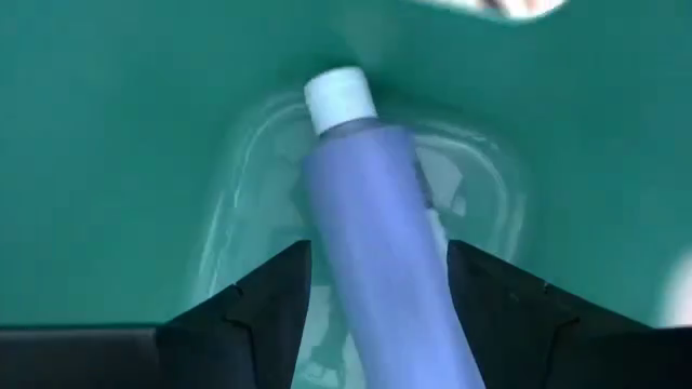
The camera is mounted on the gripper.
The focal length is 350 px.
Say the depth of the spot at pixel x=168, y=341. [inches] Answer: Looks like 1.5 in.
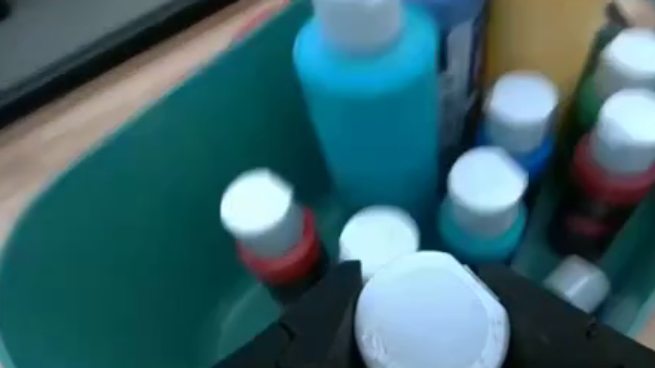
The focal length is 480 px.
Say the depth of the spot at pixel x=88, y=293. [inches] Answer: Looks like 7.4 in.
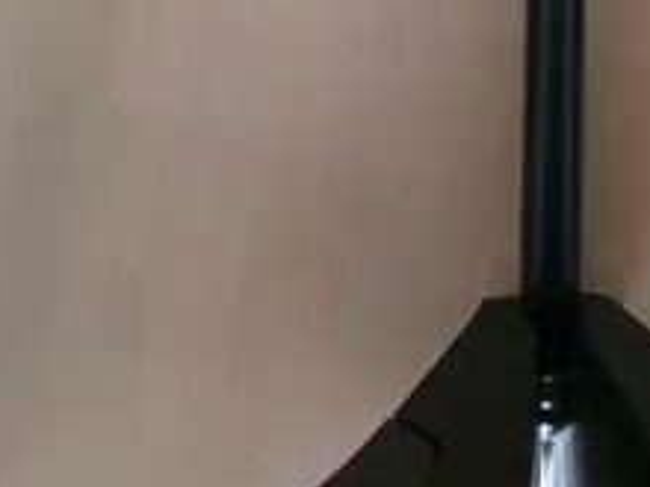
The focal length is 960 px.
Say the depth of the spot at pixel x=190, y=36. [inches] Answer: Looks like 4.1 in.
